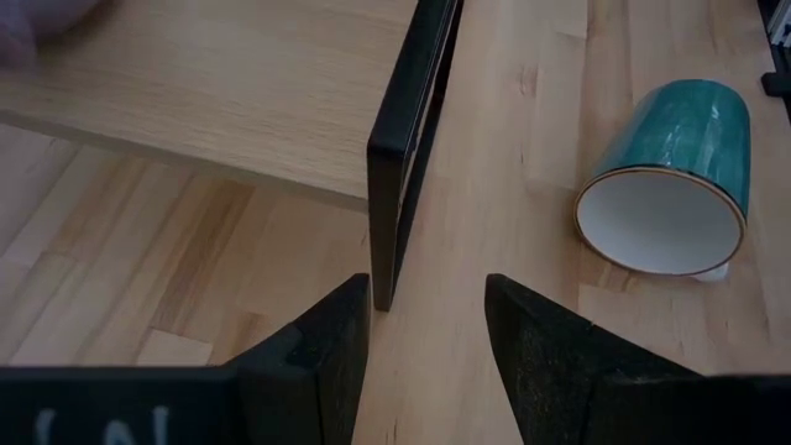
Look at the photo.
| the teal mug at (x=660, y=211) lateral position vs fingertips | 15.6 cm right. |
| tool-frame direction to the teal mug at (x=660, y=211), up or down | Down. |
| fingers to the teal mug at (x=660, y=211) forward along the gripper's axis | 14.4 cm. |
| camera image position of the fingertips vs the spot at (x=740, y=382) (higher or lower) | Higher. |
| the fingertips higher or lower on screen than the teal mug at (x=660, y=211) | Lower. |
